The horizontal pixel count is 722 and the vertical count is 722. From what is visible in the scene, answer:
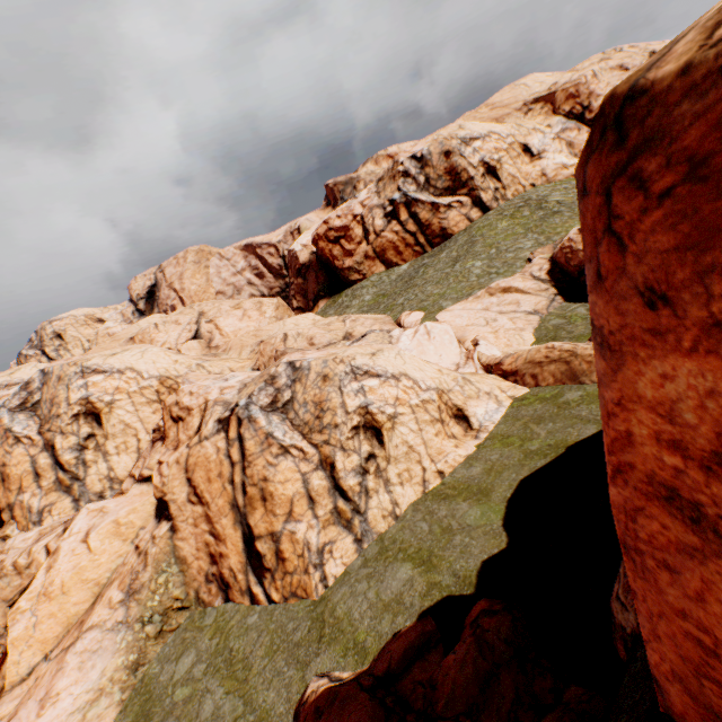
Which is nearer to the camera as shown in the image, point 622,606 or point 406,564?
point 622,606

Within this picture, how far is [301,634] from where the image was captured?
11.7 meters

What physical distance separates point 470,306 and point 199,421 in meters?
20.5

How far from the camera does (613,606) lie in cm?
603

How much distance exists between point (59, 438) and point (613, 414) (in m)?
36.1

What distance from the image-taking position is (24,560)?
1811 centimetres

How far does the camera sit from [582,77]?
53438 millimetres

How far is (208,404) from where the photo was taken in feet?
59.4

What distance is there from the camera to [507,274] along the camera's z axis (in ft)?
104

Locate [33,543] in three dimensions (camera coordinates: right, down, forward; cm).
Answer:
(-1719, 956, 1894)

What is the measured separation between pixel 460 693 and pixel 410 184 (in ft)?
179

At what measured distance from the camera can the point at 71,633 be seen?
1512 cm

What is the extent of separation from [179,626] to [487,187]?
180ft

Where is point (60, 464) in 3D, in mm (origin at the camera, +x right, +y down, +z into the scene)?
(-22902, 7863, 27500)

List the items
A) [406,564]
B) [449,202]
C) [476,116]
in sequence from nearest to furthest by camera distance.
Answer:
[406,564] < [449,202] < [476,116]

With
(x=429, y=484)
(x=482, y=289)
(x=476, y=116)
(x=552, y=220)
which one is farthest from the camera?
(x=476, y=116)

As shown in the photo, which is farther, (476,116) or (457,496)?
(476,116)

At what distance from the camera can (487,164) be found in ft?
164

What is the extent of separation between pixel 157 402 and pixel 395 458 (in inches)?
955

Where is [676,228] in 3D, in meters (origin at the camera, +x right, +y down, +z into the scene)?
(1.28, -0.54, 1.47)

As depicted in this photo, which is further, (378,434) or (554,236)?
(554,236)

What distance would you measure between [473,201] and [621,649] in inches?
2049

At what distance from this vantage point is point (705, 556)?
1905mm
